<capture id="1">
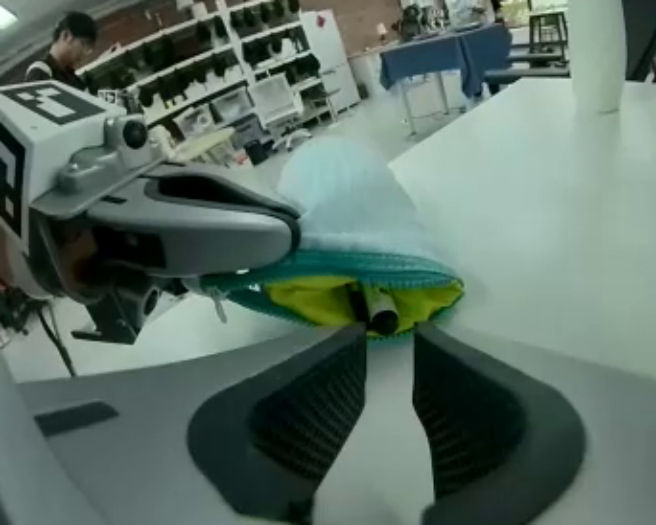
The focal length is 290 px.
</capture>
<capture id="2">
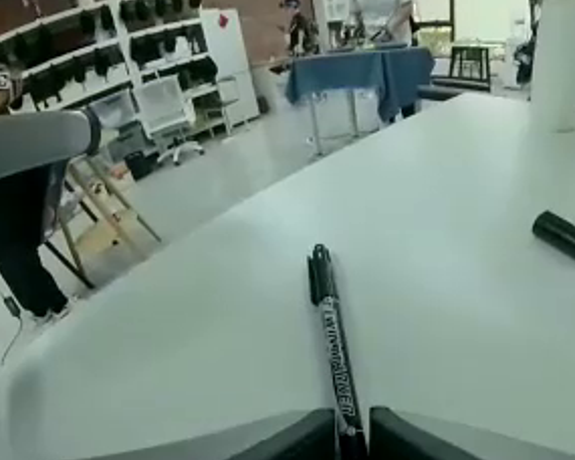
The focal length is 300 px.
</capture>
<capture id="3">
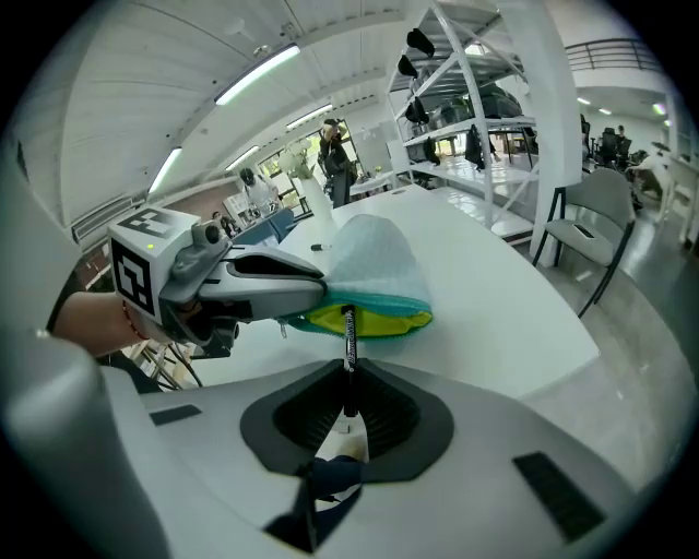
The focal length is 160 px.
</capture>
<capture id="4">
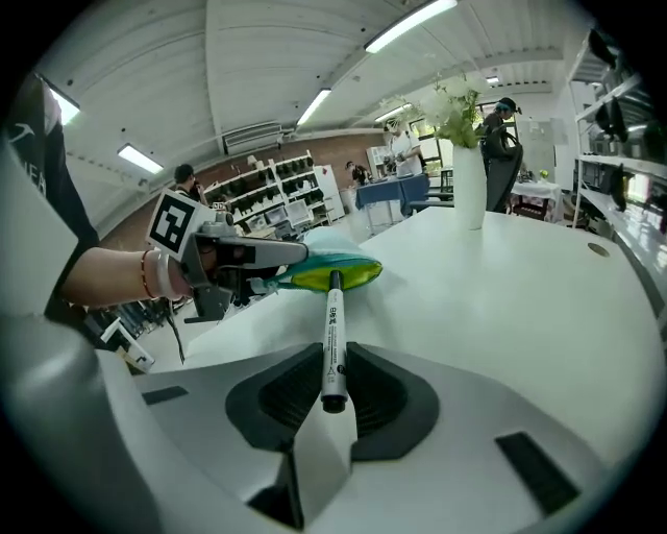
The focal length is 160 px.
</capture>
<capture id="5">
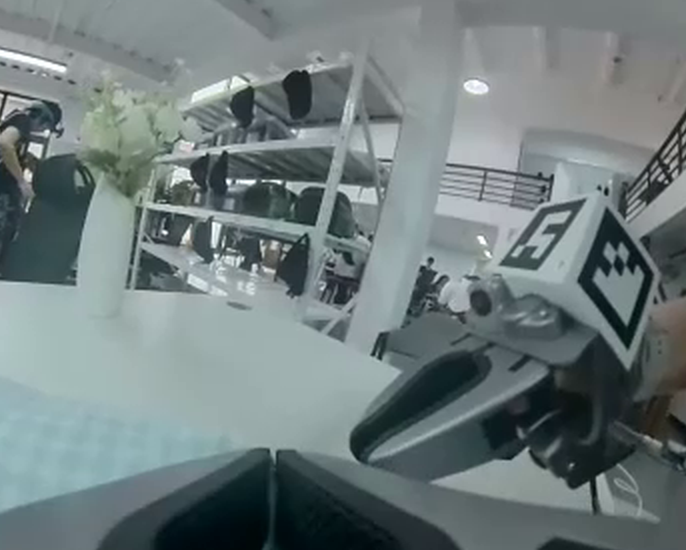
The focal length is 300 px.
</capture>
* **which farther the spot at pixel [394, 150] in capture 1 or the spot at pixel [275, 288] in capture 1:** The spot at pixel [394, 150] in capture 1
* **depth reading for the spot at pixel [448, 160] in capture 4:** 373.3 cm
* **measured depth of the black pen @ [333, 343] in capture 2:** 12.6 cm
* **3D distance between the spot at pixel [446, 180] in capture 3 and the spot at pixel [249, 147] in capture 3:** 490.9 cm
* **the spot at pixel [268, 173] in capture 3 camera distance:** 463.3 cm
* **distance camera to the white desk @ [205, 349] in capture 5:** 36.0 cm
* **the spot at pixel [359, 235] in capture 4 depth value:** 275.6 cm
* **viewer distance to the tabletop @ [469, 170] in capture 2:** 24.8 cm
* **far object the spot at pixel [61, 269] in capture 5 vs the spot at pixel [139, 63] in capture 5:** The spot at pixel [139, 63] in capture 5
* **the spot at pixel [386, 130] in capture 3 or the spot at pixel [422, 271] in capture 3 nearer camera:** The spot at pixel [422, 271] in capture 3
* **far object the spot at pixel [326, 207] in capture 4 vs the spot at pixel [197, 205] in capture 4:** The spot at pixel [326, 207] in capture 4
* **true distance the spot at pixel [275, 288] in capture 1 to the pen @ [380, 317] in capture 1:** 6.0 cm
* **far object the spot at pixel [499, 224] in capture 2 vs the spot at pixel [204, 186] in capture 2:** The spot at pixel [204, 186] in capture 2
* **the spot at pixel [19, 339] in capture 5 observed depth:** 19.8 cm
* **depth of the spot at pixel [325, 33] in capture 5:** 213.1 cm
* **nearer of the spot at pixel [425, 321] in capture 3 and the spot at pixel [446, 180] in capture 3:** The spot at pixel [425, 321] in capture 3
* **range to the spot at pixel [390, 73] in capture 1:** 193.5 cm
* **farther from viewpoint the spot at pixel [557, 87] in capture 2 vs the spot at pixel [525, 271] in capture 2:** The spot at pixel [557, 87] in capture 2
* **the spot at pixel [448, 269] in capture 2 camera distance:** 15.5 cm
